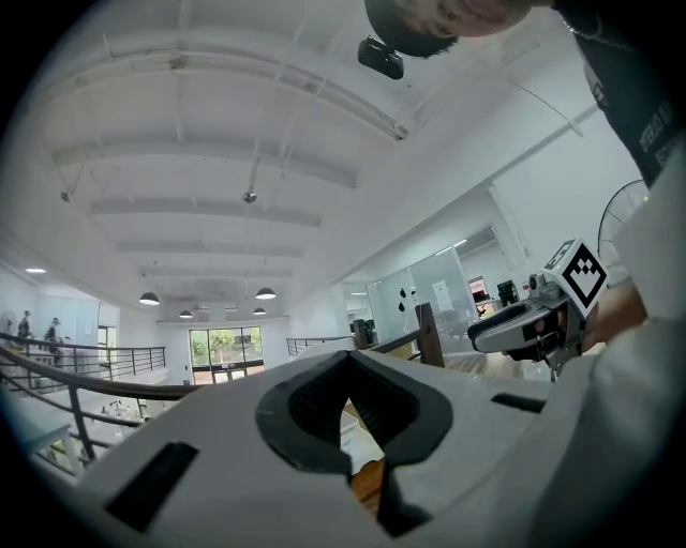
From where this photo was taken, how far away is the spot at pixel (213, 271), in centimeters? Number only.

477.1

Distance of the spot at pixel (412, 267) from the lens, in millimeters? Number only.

4258

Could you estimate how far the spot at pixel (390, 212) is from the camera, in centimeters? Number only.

223.3

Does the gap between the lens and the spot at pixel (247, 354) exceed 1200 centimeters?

no

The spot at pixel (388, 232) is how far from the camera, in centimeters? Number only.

226.8

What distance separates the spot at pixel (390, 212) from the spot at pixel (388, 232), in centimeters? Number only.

30.4

